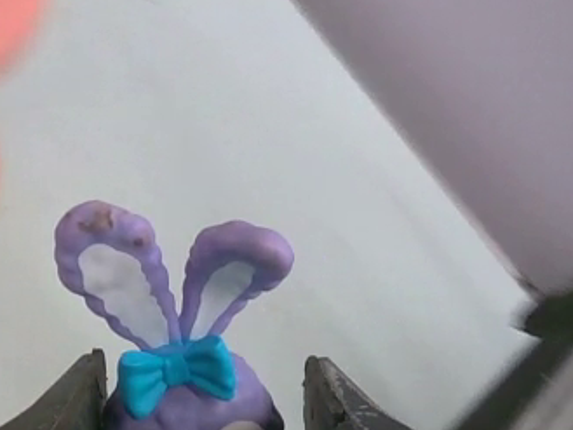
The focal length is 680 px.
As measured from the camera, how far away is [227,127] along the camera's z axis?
0.607 meters

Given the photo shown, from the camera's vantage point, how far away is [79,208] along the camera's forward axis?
0.107 meters

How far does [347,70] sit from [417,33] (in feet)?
0.287

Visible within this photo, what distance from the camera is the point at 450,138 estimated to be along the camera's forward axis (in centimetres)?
77.9

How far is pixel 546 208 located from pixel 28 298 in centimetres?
53.8

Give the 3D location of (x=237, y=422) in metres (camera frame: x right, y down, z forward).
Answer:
(-0.009, 0.038, 0.121)

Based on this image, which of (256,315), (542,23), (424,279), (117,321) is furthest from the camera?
(542,23)

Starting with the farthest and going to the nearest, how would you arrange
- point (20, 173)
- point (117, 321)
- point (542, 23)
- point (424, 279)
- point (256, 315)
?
point (542, 23), point (424, 279), point (256, 315), point (20, 173), point (117, 321)

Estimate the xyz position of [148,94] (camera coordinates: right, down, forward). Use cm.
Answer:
(-11.7, -10.1, 58.0)

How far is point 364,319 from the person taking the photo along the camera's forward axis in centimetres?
56.8

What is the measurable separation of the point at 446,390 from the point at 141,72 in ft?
1.226

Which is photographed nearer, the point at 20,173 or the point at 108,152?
the point at 20,173

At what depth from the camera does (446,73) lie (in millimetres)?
758

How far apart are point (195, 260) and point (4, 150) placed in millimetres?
411

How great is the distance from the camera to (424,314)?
60.8 cm

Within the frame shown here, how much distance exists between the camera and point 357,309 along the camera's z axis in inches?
22.47

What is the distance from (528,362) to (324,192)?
246mm

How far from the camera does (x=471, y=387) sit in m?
0.590

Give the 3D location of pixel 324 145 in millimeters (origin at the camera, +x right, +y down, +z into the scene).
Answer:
(34, -64, 660)

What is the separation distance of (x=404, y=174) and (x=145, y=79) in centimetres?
27.2

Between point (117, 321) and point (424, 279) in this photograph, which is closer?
point (117, 321)

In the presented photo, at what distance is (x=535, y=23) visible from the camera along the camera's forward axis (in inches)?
27.04

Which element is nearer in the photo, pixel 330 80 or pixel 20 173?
pixel 20 173
